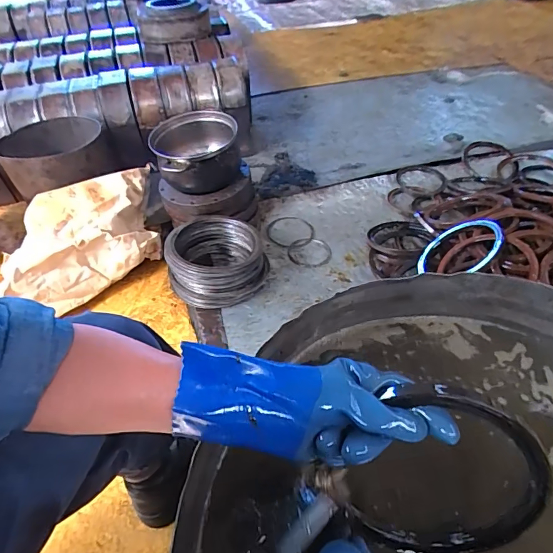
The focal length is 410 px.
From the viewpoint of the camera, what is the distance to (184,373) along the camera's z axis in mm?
327

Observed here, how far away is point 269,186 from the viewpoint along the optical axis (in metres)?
1.35

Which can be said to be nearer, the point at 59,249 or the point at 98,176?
the point at 59,249

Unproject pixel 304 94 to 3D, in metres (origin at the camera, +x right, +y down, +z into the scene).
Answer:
(0.157, -1.000, 2.261)

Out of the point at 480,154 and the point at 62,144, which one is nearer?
the point at 62,144

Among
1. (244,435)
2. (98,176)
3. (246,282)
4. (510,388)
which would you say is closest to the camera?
(244,435)

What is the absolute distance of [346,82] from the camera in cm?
234.5

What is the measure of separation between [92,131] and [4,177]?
0.43 metres

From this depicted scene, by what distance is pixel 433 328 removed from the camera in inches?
23.22

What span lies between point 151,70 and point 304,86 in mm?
1012

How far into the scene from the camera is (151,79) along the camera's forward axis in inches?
58.90

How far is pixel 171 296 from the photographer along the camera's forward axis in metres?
1.04

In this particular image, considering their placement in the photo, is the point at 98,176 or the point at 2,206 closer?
the point at 98,176

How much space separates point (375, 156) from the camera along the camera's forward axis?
1.60 meters

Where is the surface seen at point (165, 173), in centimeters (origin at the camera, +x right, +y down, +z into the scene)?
(-28.8, -26.7, 106.6)

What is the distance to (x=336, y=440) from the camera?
32.4 cm

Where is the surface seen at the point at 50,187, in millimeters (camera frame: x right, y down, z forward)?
(-608, -240, 1105)

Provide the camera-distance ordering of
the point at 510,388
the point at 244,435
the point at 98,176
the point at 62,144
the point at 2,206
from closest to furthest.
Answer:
the point at 244,435
the point at 510,388
the point at 98,176
the point at 62,144
the point at 2,206

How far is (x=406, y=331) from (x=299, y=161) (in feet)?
3.51

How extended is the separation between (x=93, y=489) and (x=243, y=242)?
72.9 cm

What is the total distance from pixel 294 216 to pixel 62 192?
2.076ft

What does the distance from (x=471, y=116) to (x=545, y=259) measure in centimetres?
128.1

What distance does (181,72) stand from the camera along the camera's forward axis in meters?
1.55
